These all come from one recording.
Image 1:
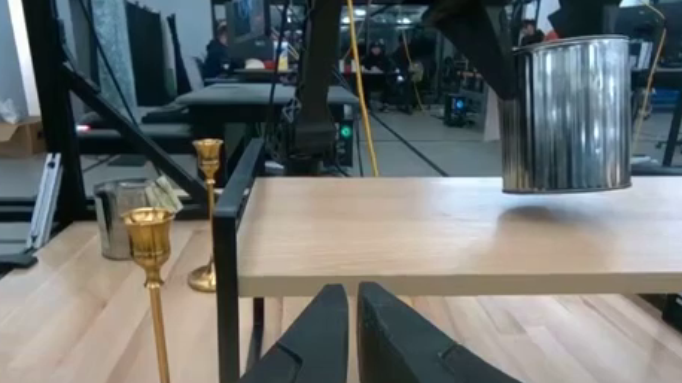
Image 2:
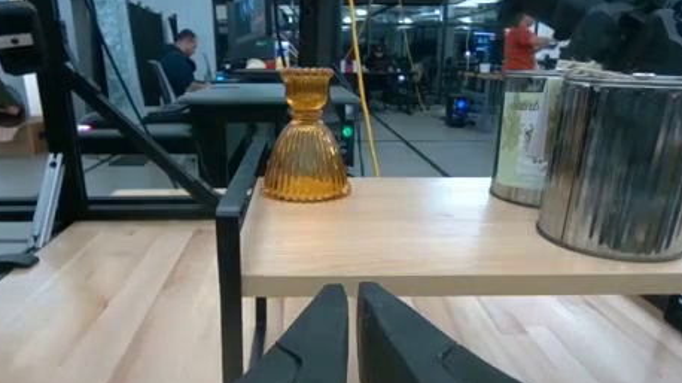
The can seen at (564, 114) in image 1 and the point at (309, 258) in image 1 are 177 millimetres apart.
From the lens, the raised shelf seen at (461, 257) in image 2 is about 264 millimetres away.
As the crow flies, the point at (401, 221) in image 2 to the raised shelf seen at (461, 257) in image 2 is 63 millimetres.
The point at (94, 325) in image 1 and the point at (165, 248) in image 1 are 235 millimetres apart.
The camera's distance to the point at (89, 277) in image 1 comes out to 540 millimetres.
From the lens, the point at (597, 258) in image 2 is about 267 millimetres away.
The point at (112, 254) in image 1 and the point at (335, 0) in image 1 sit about 427 millimetres from each other.
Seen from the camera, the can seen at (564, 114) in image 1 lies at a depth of 299 millimetres.
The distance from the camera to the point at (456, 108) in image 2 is 4633 millimetres.
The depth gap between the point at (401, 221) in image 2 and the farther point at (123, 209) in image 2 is 428 millimetres.
